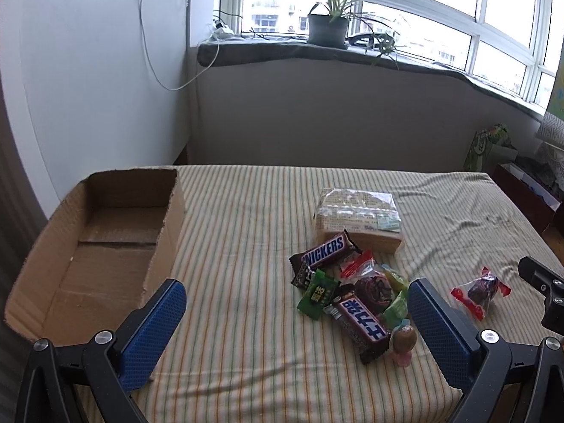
The actual length of the green candy packet located at (322, 289) is close to 4.4 cm.
The distance separating the striped sheet located at (250, 380) and the brown cardboard box located at (103, 252) is roughly 23.7 cm.
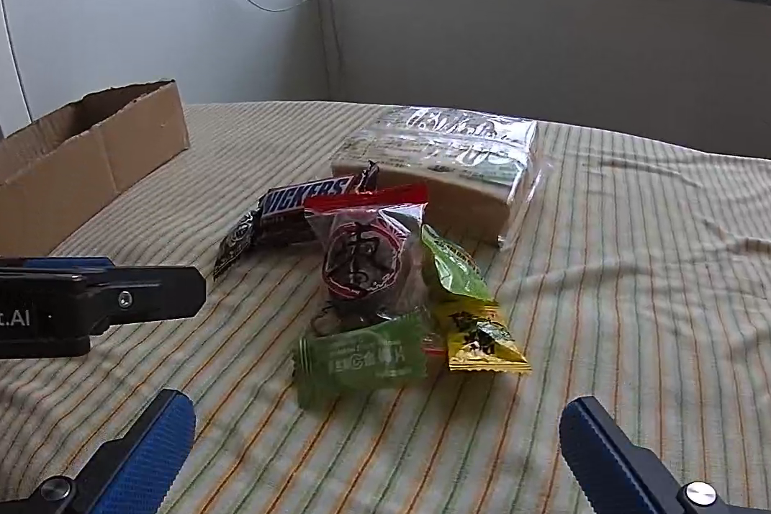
The actual length of the green sachet located at (385, 353) is close to 4.6 cm.
